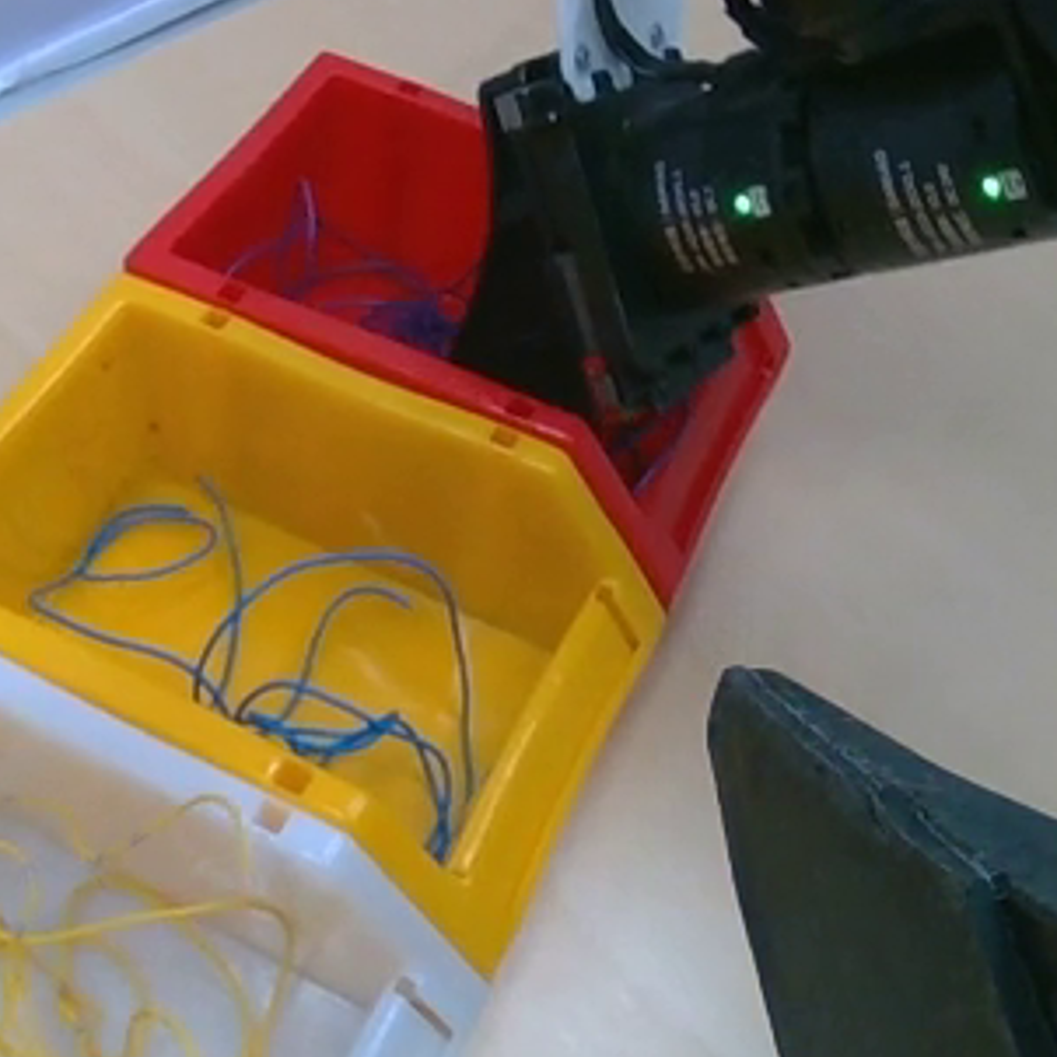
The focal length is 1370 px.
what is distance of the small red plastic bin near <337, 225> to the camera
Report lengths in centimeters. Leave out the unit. 48.4
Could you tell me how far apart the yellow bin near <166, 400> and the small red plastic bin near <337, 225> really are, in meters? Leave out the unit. 0.113
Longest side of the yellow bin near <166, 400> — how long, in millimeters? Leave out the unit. 180
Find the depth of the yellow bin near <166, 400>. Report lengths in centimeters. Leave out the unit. 40.9
